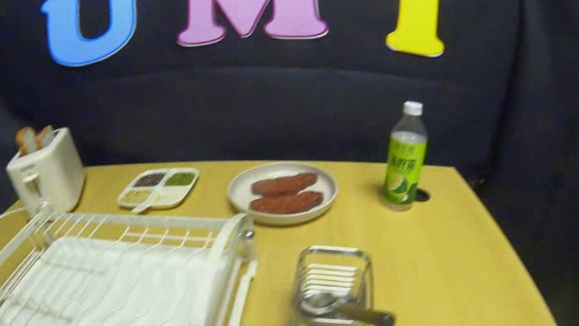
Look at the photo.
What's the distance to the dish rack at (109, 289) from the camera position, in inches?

Depth: 14 inches.

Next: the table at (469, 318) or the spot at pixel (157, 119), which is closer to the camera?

The table at (469, 318).

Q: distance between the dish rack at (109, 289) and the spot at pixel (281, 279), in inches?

Looks like 9 inches.

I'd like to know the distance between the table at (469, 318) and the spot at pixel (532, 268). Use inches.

Approximately 26 inches.

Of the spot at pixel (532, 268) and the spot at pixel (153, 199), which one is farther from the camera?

Looks like the spot at pixel (532, 268).

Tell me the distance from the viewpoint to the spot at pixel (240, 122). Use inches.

It's roughly 32 inches from the lens.

